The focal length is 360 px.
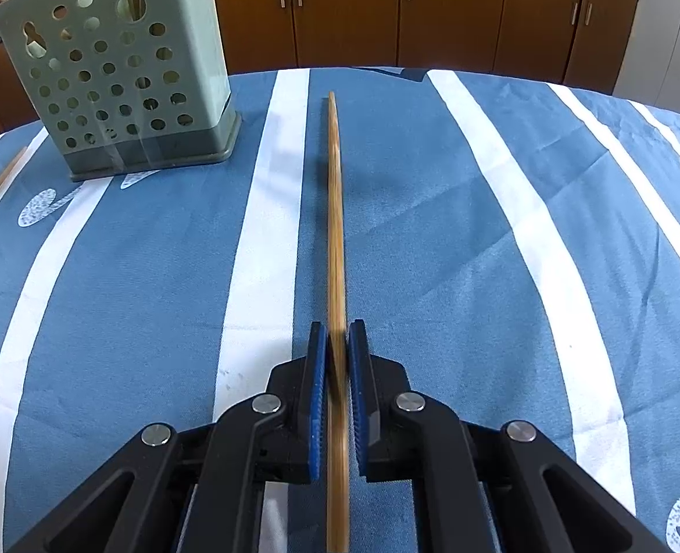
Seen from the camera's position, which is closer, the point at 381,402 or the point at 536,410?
the point at 381,402

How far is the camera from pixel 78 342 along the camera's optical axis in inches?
4.89

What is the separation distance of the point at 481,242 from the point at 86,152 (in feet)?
0.770

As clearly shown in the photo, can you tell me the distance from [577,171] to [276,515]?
0.780ft

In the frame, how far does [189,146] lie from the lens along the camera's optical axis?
0.183 meters

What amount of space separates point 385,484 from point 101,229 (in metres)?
0.180

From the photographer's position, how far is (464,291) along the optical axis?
0.451 feet

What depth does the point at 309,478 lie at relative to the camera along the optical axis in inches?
2.75

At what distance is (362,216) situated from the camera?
163 millimetres

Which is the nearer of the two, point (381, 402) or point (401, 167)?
point (381, 402)

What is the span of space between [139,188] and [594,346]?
0.797 ft

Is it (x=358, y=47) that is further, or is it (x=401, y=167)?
(x=358, y=47)

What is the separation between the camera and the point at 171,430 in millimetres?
70

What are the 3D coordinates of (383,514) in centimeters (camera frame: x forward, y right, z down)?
(9.2, 1.3, 7.3)

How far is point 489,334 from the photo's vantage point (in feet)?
0.413

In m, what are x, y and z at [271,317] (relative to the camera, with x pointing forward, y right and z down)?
(0.133, -0.026, 0.016)

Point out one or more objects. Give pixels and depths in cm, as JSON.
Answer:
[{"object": "pale green perforated holder", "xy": [124, 70], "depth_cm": 13.6}]

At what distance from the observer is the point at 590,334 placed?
12.1cm
